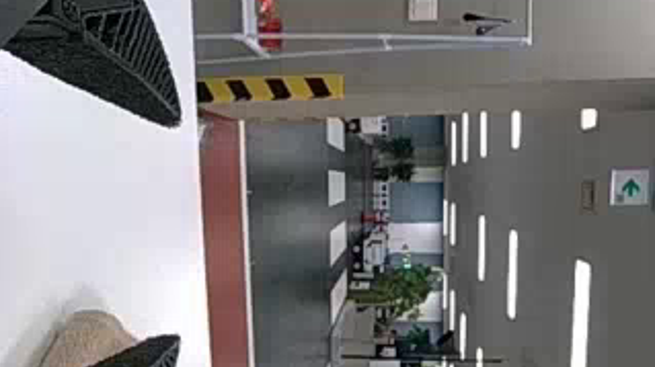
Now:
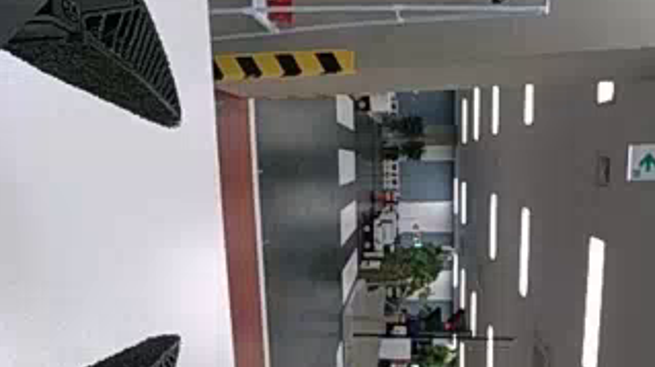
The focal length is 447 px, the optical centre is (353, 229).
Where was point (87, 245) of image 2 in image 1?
[63, 276]
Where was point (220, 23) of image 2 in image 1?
[212, 48]
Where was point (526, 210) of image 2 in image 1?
[514, 232]
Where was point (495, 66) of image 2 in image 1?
[481, 94]
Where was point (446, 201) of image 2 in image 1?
[436, 222]
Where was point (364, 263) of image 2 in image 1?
[353, 284]
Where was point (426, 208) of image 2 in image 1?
[415, 228]
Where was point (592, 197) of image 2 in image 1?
[577, 221]
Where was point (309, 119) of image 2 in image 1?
[299, 141]
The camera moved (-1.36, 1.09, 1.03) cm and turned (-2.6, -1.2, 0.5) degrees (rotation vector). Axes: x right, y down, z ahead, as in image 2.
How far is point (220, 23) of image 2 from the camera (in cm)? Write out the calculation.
Same point in image 1: (212, 48)
Lens distortion: small
Corrected for the turn = (212, 48) rotated by (2.6, 1.2, -0.5) degrees = (218, 26)
Shift in y = 26 - 23 = 3 px, too small to triangulate
Depth ≈ 199.6 cm
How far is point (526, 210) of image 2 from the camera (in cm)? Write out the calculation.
Same point in image 1: (514, 232)
Lens distortion: small
Corrected for the turn = (514, 232) rotated by (2.6, 1.2, -0.5) degrees = (525, 210)
Shift in x = 525 - 526 = -1 px, too small to triangulate
Depth ≈ 620.6 cm
